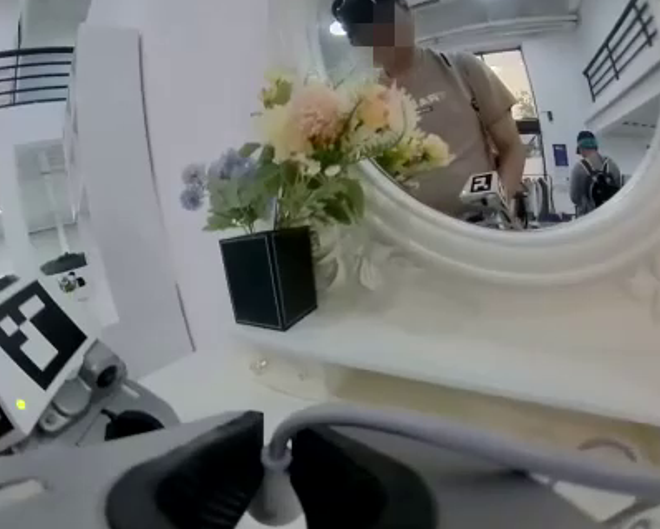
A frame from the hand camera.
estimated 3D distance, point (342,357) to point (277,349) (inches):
3.4
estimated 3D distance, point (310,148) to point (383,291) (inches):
7.9
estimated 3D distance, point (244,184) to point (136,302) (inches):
28.5
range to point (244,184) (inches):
14.1
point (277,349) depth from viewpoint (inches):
11.0
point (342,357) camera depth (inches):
9.4
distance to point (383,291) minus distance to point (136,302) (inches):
-15.5
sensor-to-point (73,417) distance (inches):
3.3
